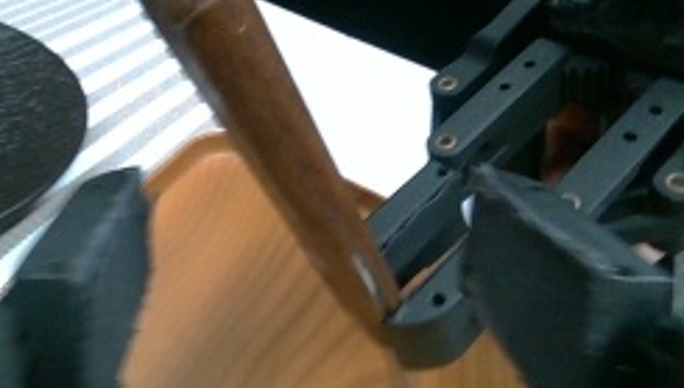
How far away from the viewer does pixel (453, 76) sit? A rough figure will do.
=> 18 centimeters
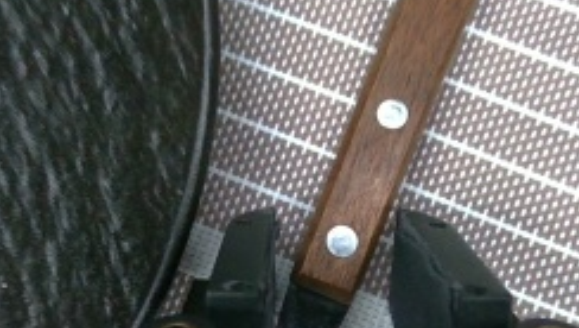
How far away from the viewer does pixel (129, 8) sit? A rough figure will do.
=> 11 centimeters
